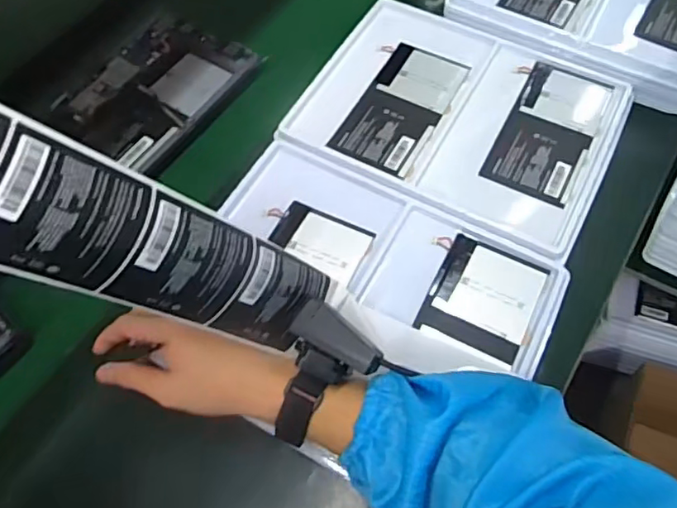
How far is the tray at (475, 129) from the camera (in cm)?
62.9
